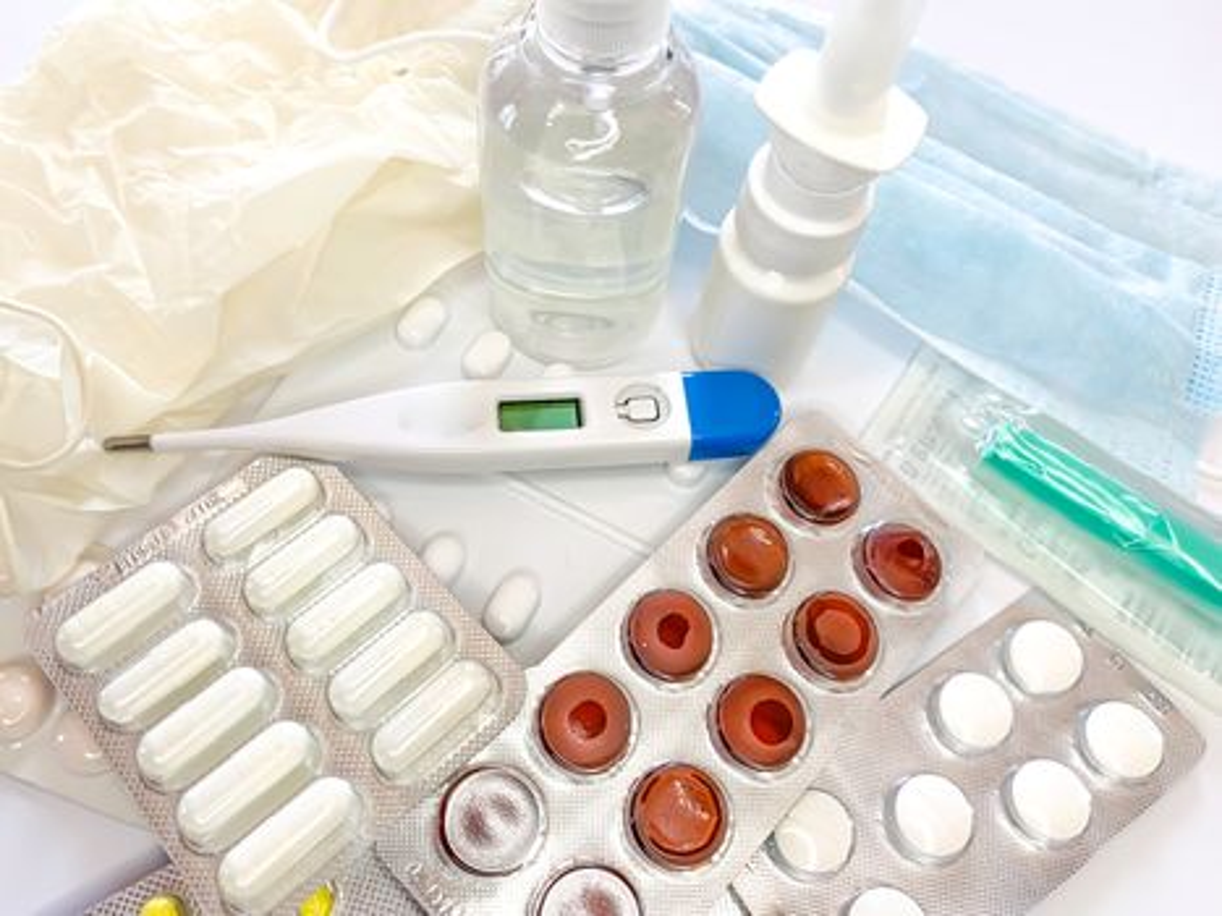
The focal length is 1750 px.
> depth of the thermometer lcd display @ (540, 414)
300 millimetres, roughly.
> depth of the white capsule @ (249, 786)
267 millimetres, roughly.
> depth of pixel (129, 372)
295 millimetres, roughly.
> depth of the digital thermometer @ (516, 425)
299 millimetres, roughly.
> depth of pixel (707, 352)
313 millimetres, roughly.
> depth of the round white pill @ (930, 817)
278 millimetres, roughly.
